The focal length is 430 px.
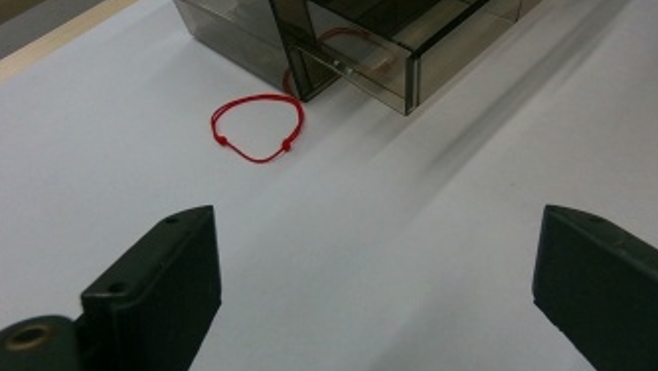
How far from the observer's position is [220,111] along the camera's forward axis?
0.26 metres

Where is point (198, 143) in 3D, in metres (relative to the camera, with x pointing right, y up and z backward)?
(-0.074, 0.024, -0.248)

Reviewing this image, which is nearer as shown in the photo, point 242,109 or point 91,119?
point 242,109

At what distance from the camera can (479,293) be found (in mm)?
159

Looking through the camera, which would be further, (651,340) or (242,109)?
(242,109)

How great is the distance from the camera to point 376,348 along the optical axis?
6.05 inches

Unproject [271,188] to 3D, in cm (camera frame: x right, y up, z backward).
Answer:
(-2.8, -0.2, -21.4)

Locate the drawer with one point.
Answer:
[388, 52]

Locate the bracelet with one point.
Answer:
(259, 125)

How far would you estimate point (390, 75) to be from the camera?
17.7cm

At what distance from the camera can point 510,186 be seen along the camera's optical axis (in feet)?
0.61

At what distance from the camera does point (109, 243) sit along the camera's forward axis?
0.21 m

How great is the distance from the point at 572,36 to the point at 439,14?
8.0 centimetres

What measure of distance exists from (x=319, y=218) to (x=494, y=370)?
0.10 m

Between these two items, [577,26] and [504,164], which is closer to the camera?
[504,164]

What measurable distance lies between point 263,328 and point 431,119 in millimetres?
132

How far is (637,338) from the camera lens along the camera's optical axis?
0.06 meters

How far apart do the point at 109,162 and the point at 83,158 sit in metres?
0.02

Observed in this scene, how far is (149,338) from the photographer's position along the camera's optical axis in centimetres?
6.8
